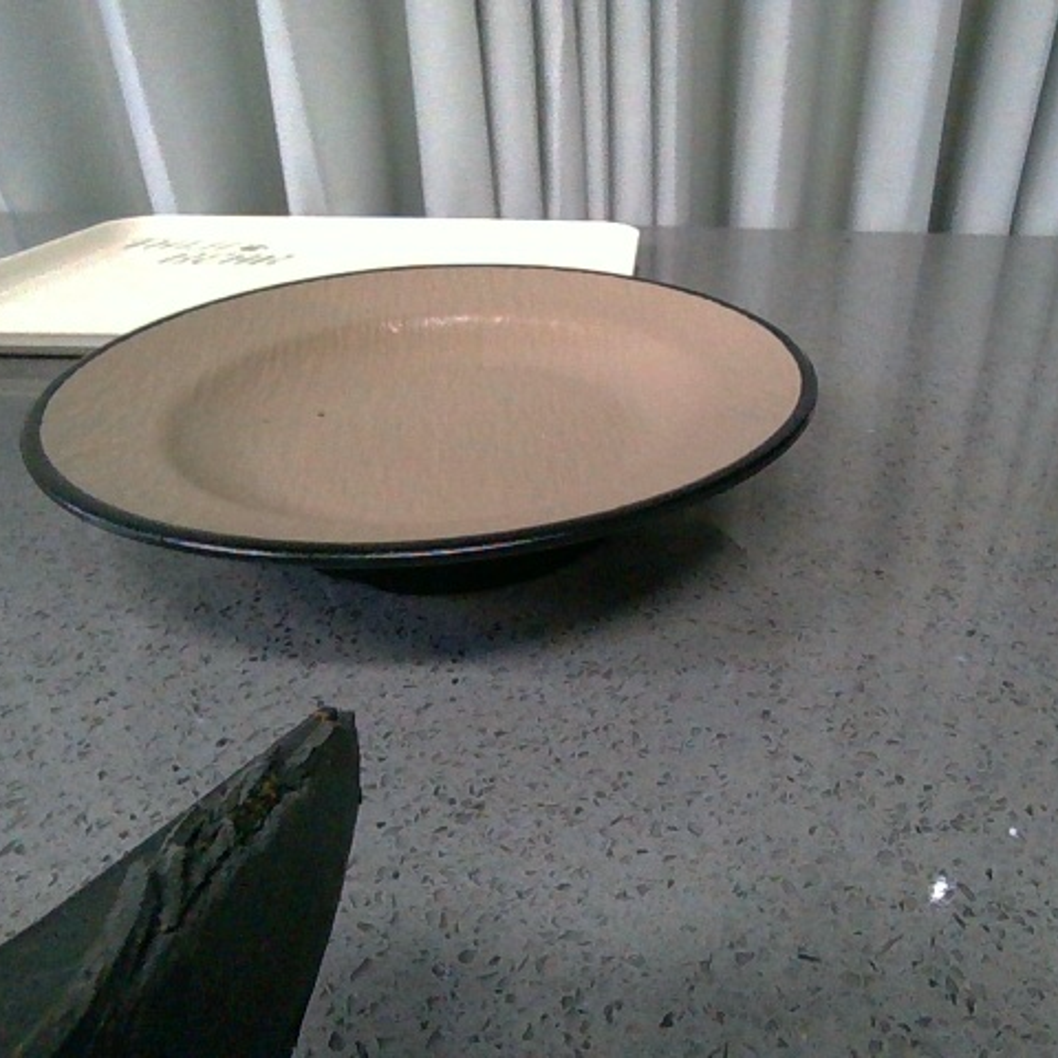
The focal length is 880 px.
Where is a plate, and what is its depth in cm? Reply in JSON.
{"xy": [455, 413], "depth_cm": 31.0}
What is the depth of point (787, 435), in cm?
22.8
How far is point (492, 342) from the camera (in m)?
0.342
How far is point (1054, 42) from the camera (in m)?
0.628
